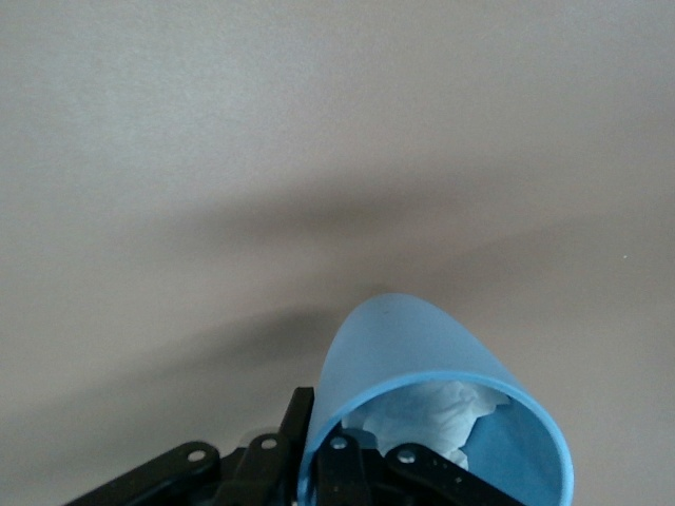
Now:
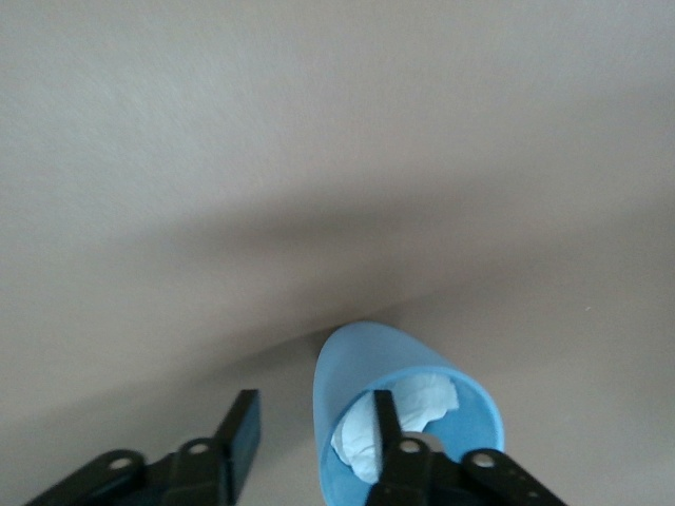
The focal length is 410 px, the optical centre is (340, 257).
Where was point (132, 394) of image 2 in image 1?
[170, 321]
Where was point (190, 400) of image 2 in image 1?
[226, 329]
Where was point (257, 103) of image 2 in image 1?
[299, 25]
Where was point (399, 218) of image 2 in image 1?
[438, 151]
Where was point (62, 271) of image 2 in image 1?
[105, 193]
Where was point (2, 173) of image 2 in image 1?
[48, 90]
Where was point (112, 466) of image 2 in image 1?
on the gripper
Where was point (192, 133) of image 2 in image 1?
[233, 54]
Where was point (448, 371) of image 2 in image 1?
moved
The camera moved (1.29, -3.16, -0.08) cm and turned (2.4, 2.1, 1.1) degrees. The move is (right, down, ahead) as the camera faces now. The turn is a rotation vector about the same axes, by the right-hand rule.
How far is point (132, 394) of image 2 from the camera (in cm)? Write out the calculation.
Match in image 1: (170, 321)
Lens distortion: small
With the camera's turn undone = (170, 321) rotated by (-2.4, -2.1, -1.1) degrees = (152, 343)
Parallax in y = 343 - 394 = -51 px
Pixels from centre = 343 - 257 = 86 px
Depth = (focal length * move down - pixels from centre * move ahead) / parallax = (410 * (-3.16) - 86 * (-0.08)) / (-51) = (-1295.6 - (-6.88)) / (-51) = -1288.72 / (-51) = 25.3 cm
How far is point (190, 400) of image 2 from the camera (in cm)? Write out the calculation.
Match in image 1: (226, 329)
Lens distortion: small
With the camera's turn undone = (226, 329) rotated by (-2.4, -2.1, -1.1) degrees = (210, 350)
Parallax in y = 350 - 400 = -50 px
Pixels from centre = 350 - 257 = 93 px
Depth = (focal length * move down - pixels from centre * move ahead) / parallax = (410 * (-3.16) - 93 * (-0.08)) / (-50) = (-1295.6 - (-7.44)) / (-50) = -1288.16 / (-50) = 25.8 cm
